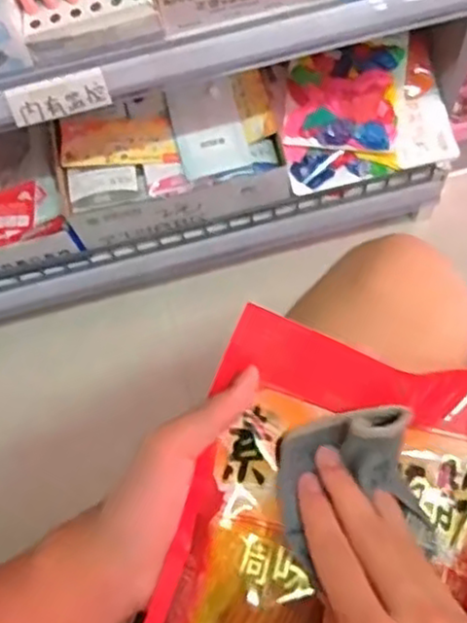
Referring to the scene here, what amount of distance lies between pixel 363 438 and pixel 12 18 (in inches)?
17.94

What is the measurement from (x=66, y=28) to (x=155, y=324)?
0.557 metres

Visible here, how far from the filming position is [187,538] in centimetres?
37.6

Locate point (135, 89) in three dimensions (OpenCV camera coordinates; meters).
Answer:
(-0.095, -0.217, 0.662)

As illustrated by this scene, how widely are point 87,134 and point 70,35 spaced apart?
24.3 cm

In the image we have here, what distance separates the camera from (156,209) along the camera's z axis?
830 mm

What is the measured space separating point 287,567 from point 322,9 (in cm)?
49.0

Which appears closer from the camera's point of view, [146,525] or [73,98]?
[146,525]

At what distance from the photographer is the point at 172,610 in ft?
1.236

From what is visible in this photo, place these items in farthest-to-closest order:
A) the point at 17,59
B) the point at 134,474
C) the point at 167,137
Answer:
1. the point at 167,137
2. the point at 17,59
3. the point at 134,474

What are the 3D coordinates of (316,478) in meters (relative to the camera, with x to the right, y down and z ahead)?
(0.047, 0.093, 0.389)

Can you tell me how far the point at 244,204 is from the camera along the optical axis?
2.810 ft

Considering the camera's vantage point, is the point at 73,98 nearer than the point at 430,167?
Yes

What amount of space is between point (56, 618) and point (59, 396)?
78.6 cm

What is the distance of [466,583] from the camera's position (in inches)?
16.01

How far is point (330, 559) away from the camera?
0.349m

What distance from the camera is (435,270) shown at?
0.424m

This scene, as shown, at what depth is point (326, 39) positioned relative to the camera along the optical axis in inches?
26.04

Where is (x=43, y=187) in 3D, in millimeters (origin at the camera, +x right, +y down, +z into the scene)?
(-239, -157, 864)

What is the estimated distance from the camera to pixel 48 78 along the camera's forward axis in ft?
2.052

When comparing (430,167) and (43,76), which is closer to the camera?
(43,76)

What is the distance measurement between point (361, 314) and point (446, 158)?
21.28 inches

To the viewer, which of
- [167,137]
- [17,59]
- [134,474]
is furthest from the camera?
[167,137]
